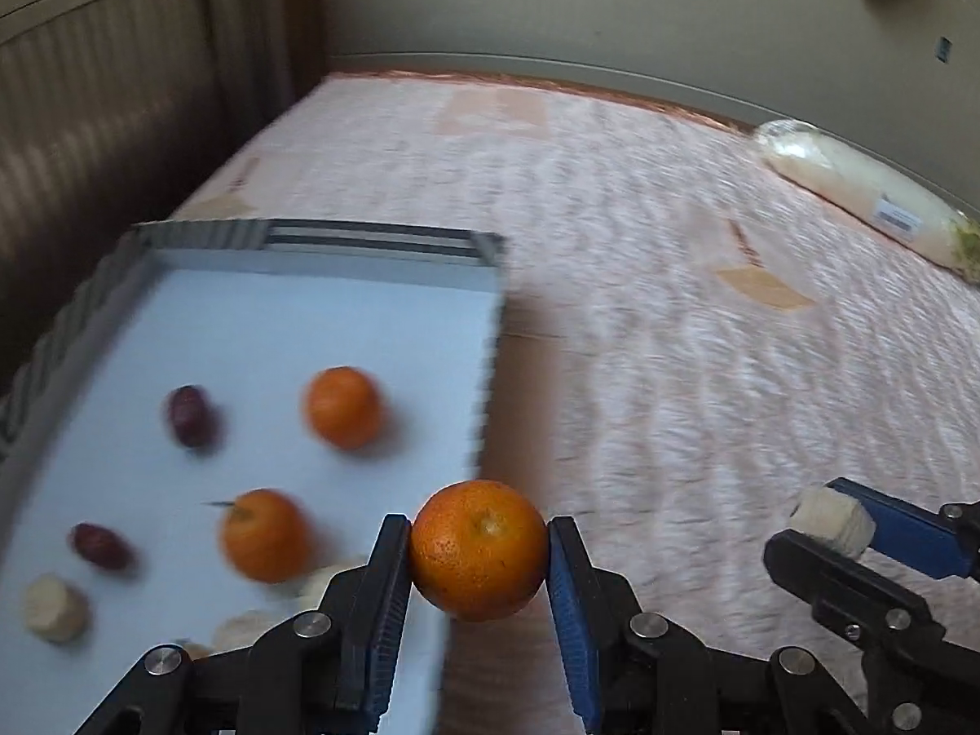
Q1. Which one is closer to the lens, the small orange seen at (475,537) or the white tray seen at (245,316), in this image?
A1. small orange

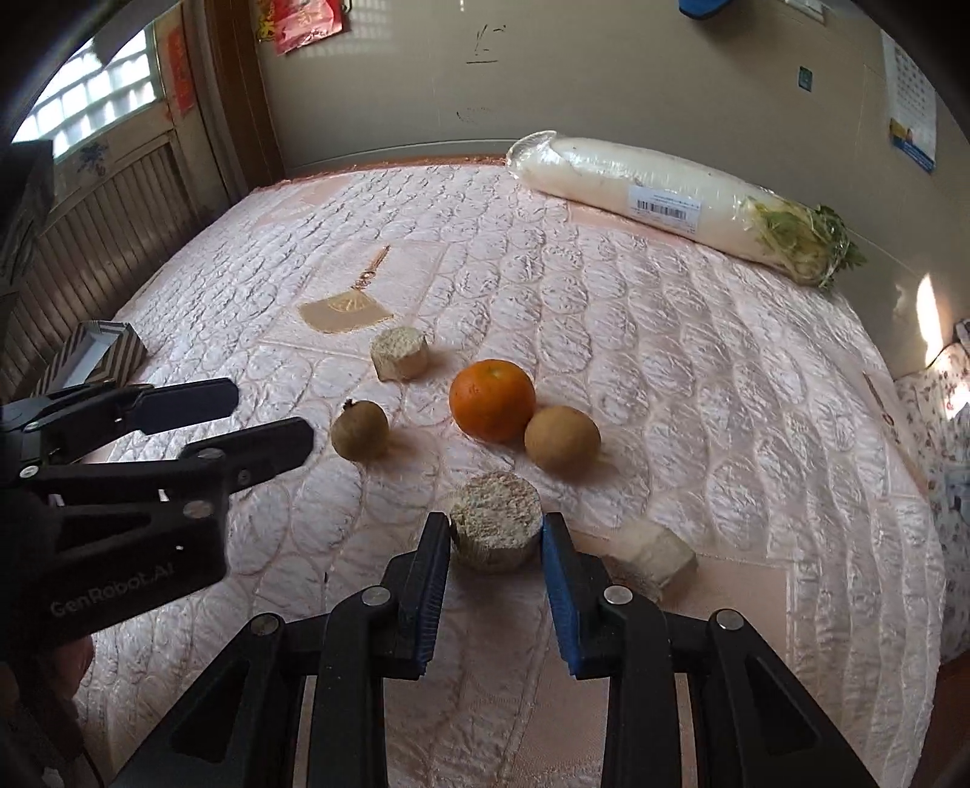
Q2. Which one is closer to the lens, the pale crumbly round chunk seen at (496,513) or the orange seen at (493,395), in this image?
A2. pale crumbly round chunk

